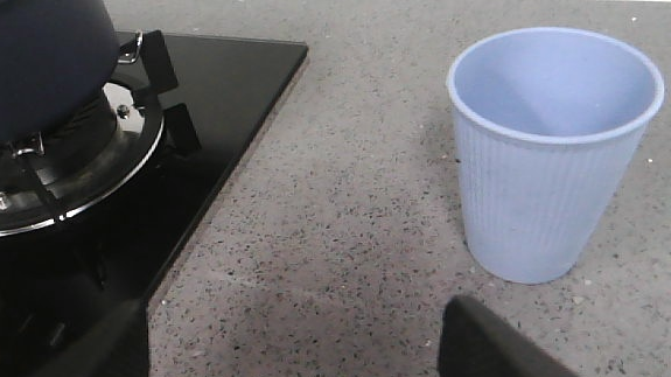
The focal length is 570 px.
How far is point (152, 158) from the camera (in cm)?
40.4
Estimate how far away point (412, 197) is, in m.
0.351
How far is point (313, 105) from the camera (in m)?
0.437
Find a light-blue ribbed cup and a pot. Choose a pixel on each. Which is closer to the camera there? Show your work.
Light-blue ribbed cup: at (556, 103), depth ~ 27.9 cm
Pot: at (21, 44), depth ~ 30.9 cm
Compare the depths: 27.9 < 30.9
Closer to the camera: light-blue ribbed cup
